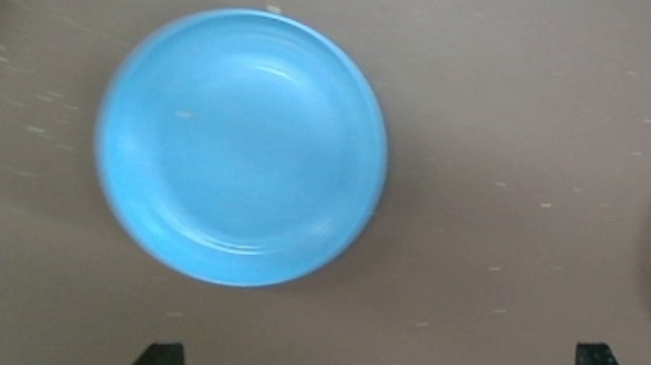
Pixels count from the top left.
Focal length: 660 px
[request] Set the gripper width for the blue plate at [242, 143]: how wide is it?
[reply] About 20.2 cm.
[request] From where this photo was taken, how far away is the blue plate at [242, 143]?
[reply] About 48.1 cm.
